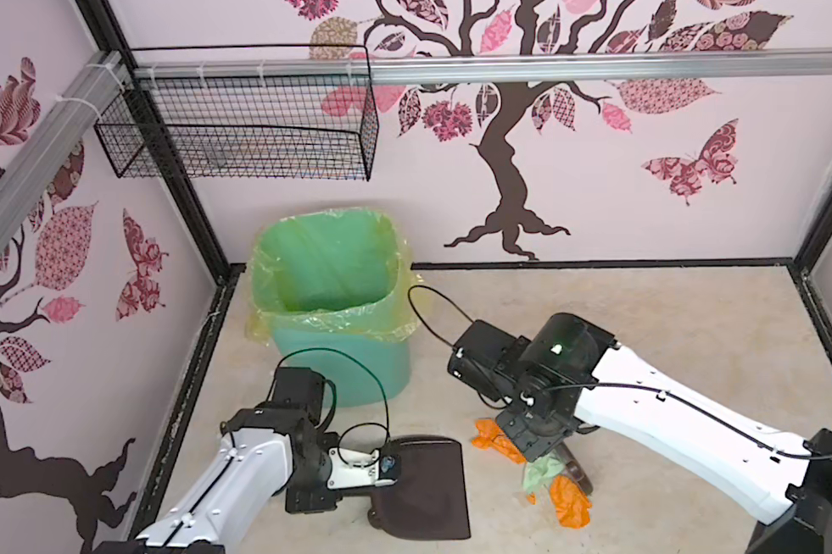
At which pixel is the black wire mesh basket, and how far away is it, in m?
(263, 114), 0.964 m
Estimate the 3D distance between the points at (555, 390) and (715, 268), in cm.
84.2
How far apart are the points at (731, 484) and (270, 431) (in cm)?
43.1
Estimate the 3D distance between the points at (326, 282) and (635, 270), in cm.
59.8
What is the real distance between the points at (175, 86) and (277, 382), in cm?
52.4
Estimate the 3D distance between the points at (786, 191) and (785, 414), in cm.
44.5
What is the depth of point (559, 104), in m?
1.02
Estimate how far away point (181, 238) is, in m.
1.14
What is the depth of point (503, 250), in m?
1.25
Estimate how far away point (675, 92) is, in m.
1.01
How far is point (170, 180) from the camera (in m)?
1.06
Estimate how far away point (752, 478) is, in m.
0.47
